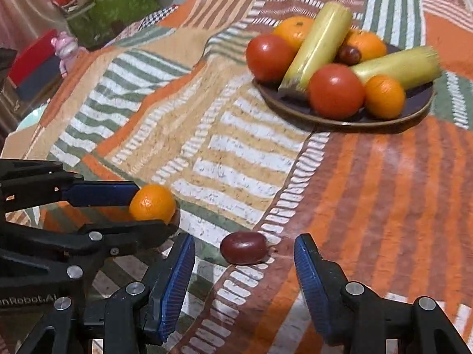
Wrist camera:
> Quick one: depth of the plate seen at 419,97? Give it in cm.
18.5 cm
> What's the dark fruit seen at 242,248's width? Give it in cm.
1.9 cm
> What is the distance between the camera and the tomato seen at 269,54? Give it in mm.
212 mm
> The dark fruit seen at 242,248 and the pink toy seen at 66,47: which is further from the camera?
the pink toy
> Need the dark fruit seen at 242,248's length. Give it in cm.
2.7 cm
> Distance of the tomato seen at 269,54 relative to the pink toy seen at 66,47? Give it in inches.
33.9 in
